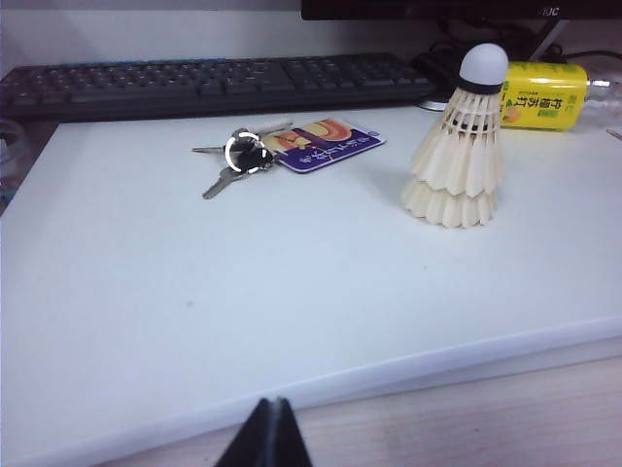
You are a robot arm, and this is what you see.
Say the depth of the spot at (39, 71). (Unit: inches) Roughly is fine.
18 inches

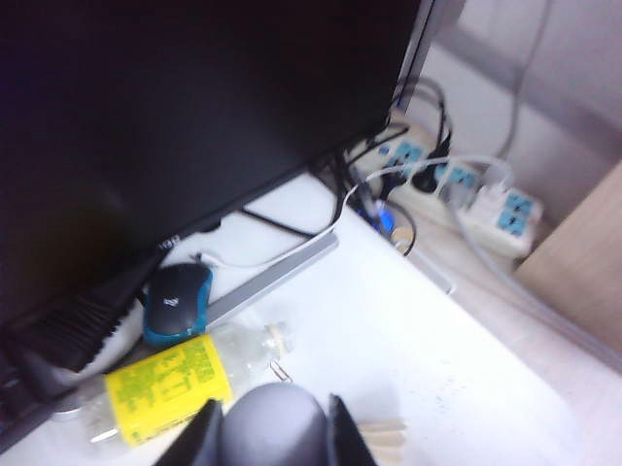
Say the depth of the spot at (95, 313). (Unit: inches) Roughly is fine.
15 inches

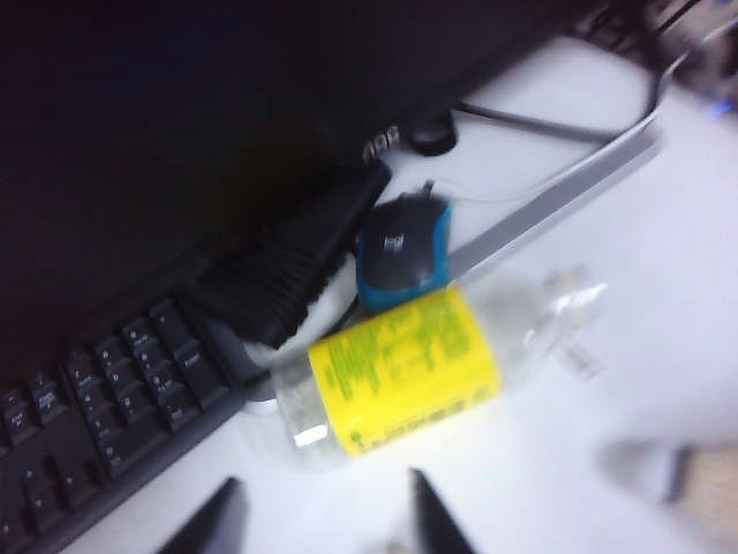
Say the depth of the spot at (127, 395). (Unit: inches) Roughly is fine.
12 inches

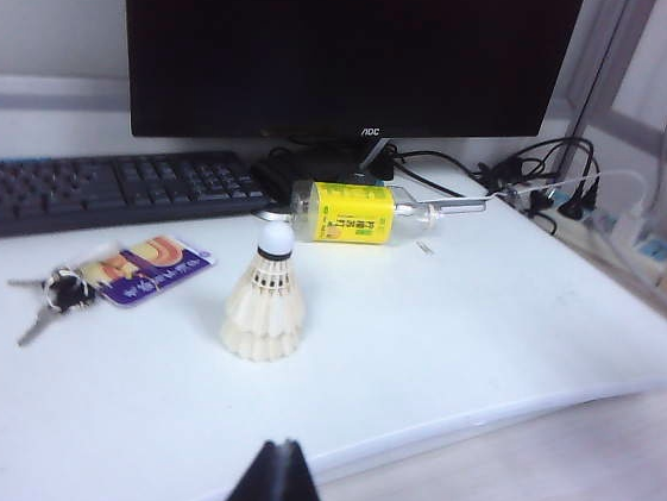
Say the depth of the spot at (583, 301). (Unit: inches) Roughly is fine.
23 inches

